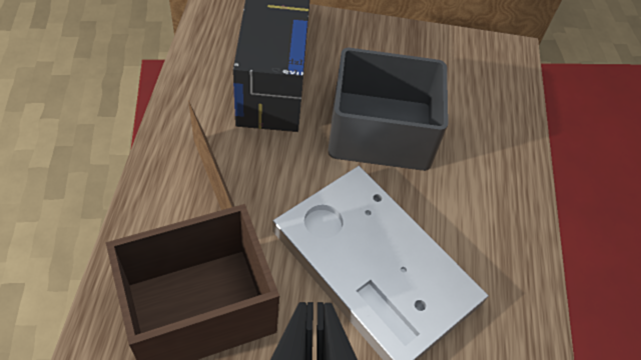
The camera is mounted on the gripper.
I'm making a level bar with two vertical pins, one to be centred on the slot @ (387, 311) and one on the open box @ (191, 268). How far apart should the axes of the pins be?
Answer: 13.9 cm
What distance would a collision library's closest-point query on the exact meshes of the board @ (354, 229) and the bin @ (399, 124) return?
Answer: 1.6 cm
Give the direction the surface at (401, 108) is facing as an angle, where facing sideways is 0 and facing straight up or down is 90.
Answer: 90 degrees
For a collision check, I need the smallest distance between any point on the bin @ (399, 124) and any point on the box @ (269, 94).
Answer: 2.9 cm
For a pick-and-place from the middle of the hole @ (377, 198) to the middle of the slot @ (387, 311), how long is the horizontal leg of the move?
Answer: 9.9 cm
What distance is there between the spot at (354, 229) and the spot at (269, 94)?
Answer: 13.5 cm
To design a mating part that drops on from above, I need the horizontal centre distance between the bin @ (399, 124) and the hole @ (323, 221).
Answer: 12.4 cm
